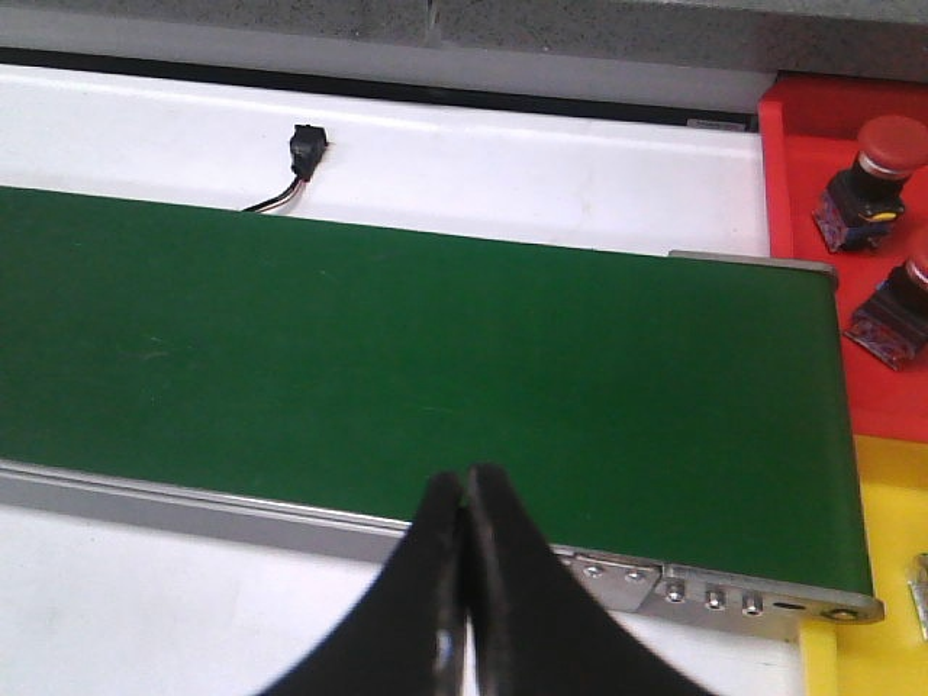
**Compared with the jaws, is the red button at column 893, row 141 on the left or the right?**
right

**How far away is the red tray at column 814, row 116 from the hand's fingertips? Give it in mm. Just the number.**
447

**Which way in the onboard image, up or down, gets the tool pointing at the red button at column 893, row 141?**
up

